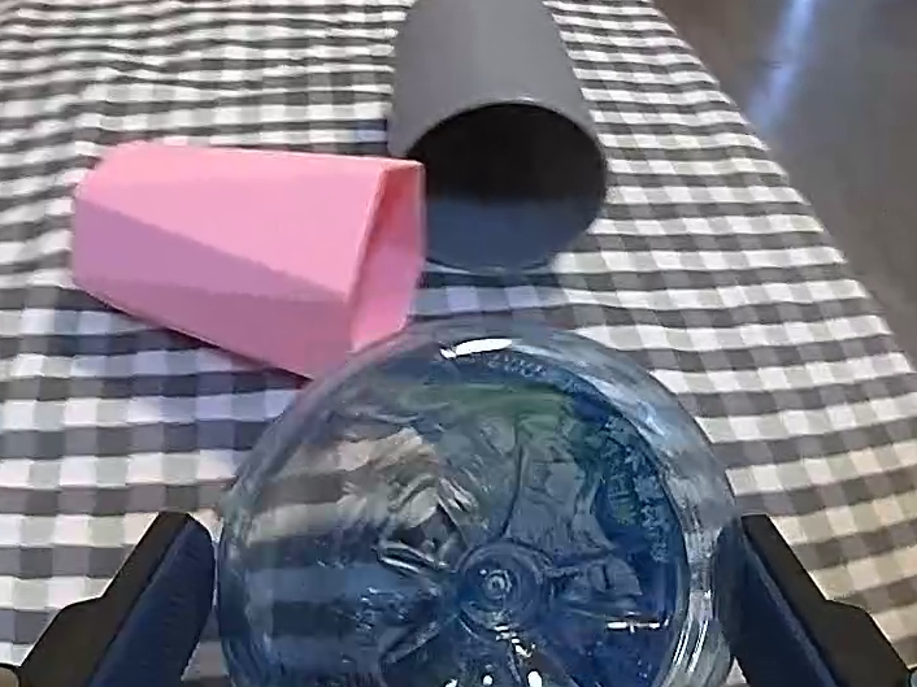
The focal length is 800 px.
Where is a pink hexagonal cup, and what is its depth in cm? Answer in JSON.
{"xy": [292, 261], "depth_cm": 19.7}
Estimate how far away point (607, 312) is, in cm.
27.0
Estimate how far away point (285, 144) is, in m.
0.31
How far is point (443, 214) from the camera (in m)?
0.28
